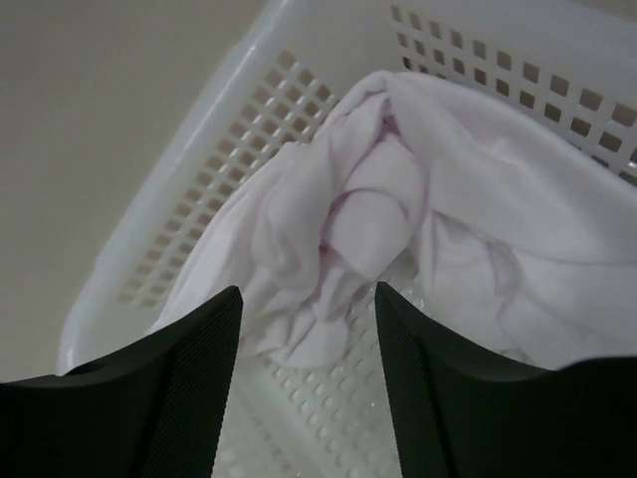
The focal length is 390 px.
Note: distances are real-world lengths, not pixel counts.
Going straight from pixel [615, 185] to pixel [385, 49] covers 10.9 centimetres.
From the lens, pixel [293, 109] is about 20.2 centimetres away.
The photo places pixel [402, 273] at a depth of 22.8 centimetres.
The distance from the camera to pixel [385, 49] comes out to 17.8 centimetres.
